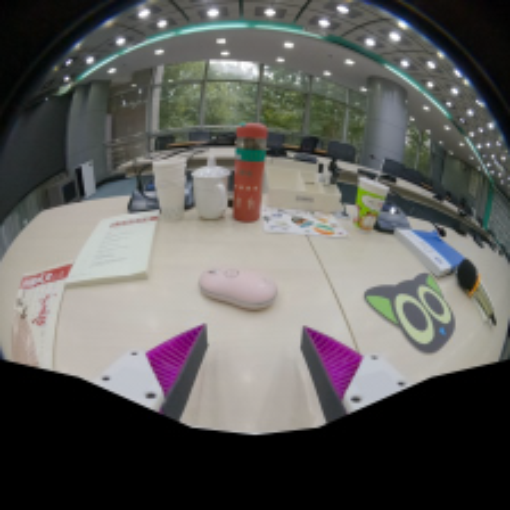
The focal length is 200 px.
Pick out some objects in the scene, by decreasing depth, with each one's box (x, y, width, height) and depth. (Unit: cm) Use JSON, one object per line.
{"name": "beige storage box", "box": [266, 157, 76, 55], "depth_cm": 56.3}
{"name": "colorful sticker sheet", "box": [262, 207, 86, 32], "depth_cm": 47.2}
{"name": "white paper cup", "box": [353, 178, 36, 54], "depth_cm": 40.4}
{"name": "white lidded mug", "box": [191, 155, 39, 64], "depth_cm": 38.6}
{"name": "white paper cup", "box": [153, 157, 34, 64], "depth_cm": 36.6}
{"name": "red bottle", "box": [232, 123, 37, 100], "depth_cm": 34.9}
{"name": "white paper document", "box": [66, 212, 93, 75], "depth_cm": 31.2}

